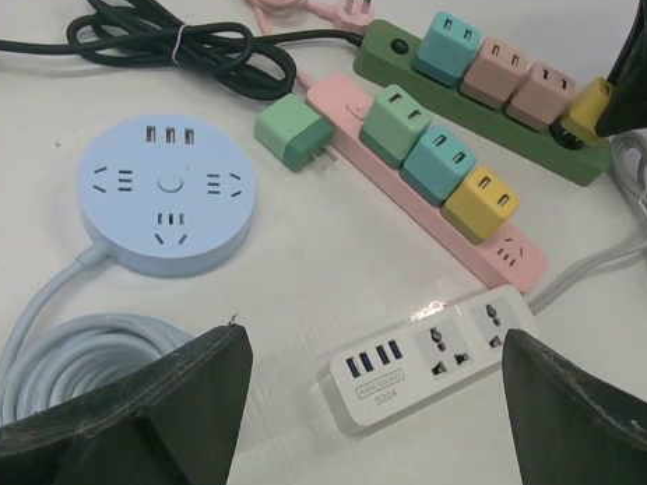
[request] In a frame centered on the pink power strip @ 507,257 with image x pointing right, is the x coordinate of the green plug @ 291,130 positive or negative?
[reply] Negative.
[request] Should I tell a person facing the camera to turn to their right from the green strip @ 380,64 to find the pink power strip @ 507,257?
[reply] No.
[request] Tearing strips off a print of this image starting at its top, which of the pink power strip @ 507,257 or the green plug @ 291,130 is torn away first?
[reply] The green plug.
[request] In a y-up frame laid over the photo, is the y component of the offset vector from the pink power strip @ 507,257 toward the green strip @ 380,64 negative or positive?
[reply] Positive.
